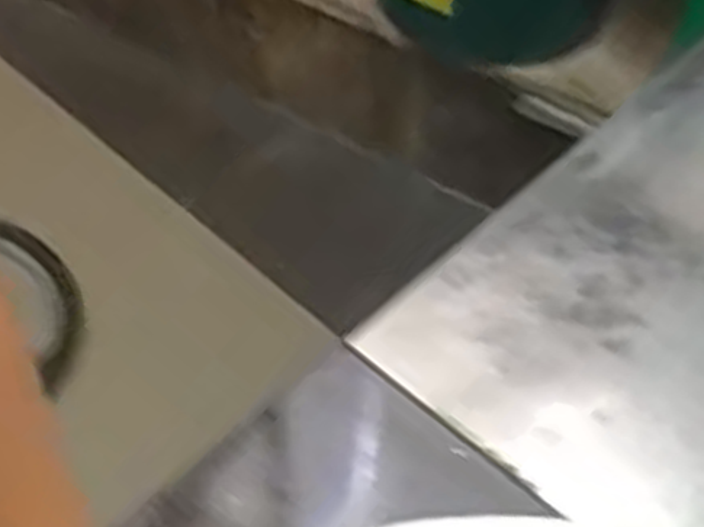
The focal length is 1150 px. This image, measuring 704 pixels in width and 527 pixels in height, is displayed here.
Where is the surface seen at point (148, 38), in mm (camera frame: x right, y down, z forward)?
(-362, -400, 2051)

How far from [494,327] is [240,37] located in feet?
4.52

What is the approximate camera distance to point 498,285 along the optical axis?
0.69 meters

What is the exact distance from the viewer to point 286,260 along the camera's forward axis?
2.16 m

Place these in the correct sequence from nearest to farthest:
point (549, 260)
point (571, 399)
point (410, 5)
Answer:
point (571, 399)
point (549, 260)
point (410, 5)

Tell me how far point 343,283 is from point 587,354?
4.763 feet

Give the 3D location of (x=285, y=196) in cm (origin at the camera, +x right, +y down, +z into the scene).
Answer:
(-12.3, -12.2, 211.0)

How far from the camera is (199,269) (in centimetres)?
185.4

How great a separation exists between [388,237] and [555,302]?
4.376 feet

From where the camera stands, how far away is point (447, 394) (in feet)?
2.04

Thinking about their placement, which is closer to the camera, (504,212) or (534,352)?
(534,352)

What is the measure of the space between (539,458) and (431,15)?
1.17 m

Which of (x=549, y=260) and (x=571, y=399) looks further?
(x=549, y=260)

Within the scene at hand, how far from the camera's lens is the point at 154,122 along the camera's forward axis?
216.3cm

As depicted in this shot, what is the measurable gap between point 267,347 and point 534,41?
0.62m

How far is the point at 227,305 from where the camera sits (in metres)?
1.83

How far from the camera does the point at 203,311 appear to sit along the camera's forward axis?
1.85m

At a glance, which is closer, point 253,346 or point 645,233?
point 645,233

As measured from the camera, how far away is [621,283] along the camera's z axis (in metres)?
0.70

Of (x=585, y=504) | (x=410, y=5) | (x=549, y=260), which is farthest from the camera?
(x=410, y=5)

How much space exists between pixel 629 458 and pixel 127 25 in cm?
163.3

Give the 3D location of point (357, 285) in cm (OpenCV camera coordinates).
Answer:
(1.0, 4.0, 209.1)

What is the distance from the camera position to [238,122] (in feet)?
6.84
